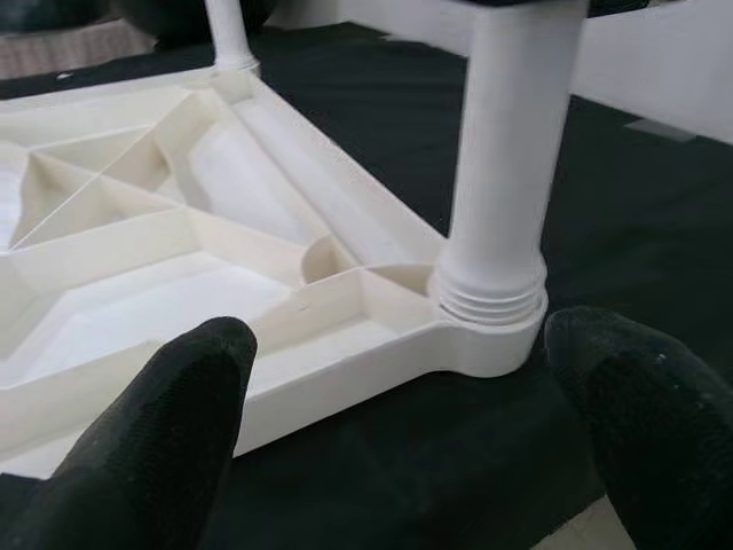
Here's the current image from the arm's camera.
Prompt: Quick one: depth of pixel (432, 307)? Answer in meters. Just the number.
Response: 0.211

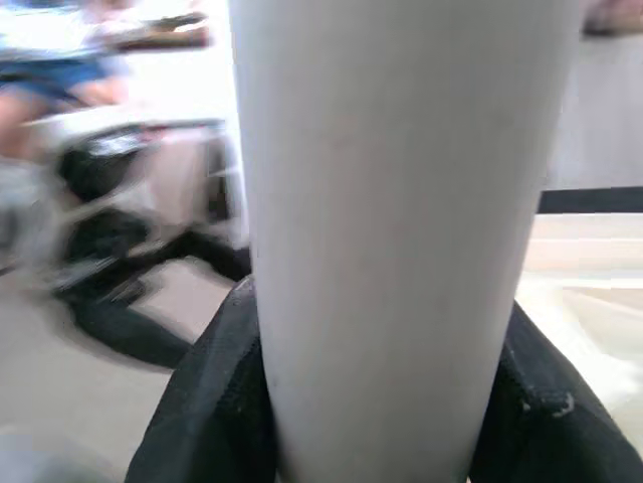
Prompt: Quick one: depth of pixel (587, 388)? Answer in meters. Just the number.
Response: 0.058

